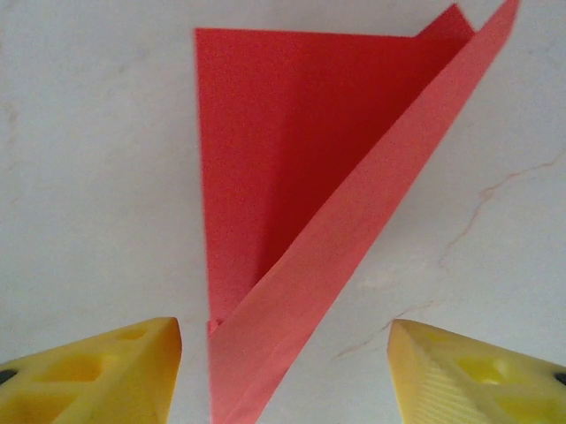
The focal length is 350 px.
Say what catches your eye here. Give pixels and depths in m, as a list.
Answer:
- plane (292, 177): 0.116 m

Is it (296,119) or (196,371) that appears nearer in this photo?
(296,119)

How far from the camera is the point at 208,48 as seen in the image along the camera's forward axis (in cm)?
10.7

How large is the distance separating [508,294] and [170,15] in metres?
0.150

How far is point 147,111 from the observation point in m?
0.115

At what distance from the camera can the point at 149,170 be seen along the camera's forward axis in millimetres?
121

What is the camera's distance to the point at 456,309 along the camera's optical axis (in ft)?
0.426

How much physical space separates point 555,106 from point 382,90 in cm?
5.3

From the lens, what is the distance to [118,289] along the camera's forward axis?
0.138 meters

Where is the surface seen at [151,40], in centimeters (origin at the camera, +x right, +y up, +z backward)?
(-4.0, 5.4, -10.8)

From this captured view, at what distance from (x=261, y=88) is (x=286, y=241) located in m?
0.052

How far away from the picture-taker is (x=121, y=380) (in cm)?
6.3

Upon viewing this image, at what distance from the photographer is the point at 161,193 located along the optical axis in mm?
124

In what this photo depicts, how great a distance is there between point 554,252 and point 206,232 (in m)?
0.123

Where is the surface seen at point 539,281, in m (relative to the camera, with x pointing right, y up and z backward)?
(0.093, -0.025, -0.124)

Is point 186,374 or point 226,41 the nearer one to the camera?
point 226,41

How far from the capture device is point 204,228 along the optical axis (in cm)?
12.7

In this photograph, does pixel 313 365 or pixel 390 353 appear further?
pixel 313 365
